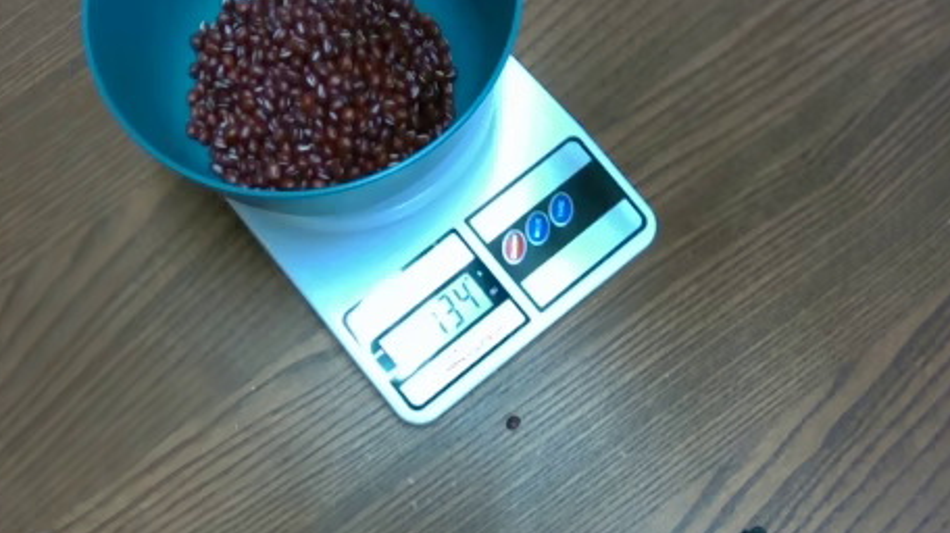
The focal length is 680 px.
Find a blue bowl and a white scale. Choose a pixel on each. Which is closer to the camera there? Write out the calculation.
Blue bowl: at (148, 1), depth: about 28.1 cm
White scale: at (436, 275), depth: about 31.0 cm
Compare the depths: 28.1 < 31.0
Closer: blue bowl
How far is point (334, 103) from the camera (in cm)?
29.2
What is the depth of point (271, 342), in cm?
32.8
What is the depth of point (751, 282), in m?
0.321
